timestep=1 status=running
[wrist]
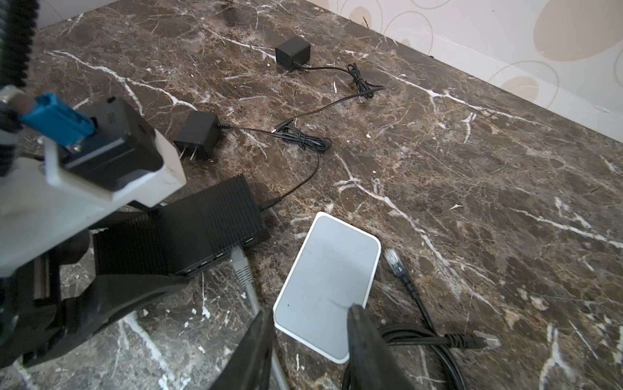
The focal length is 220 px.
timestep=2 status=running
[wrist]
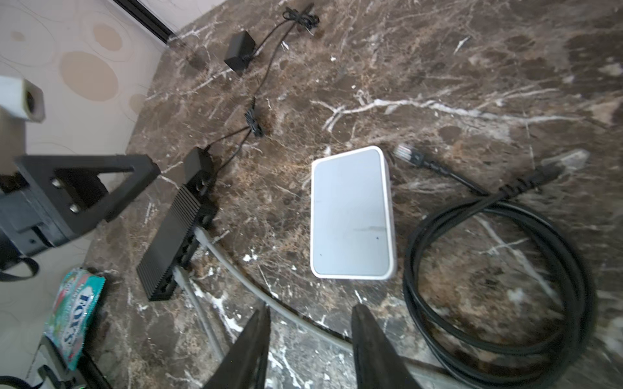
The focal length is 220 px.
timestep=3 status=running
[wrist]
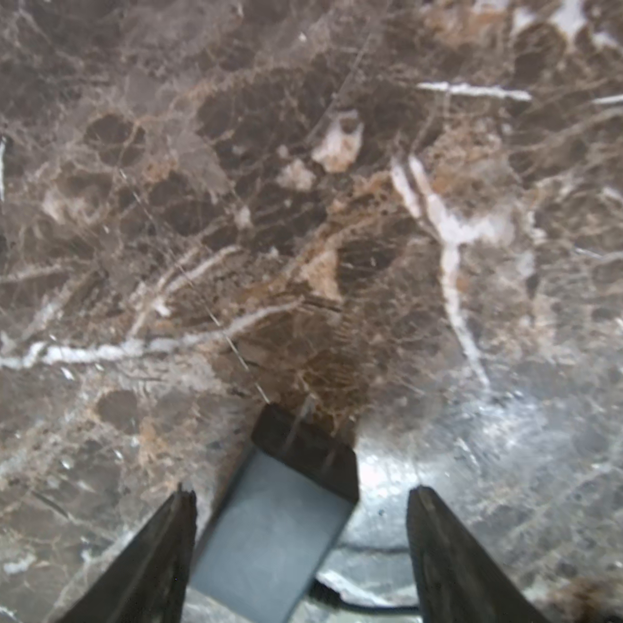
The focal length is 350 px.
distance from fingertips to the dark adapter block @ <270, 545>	0.014 metres
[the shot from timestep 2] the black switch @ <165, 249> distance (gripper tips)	0.290 metres
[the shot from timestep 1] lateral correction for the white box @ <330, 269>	Right: 0.019 metres
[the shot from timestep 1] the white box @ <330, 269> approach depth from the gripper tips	0.084 metres
